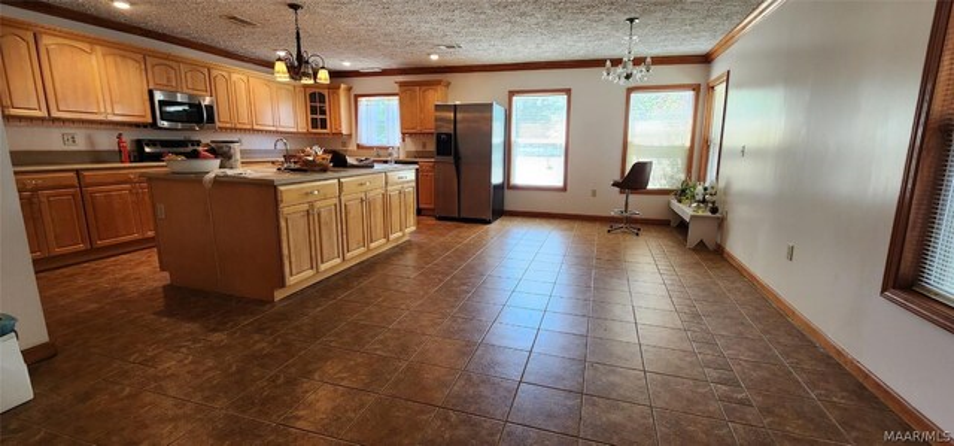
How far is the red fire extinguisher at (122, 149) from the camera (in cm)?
445.3
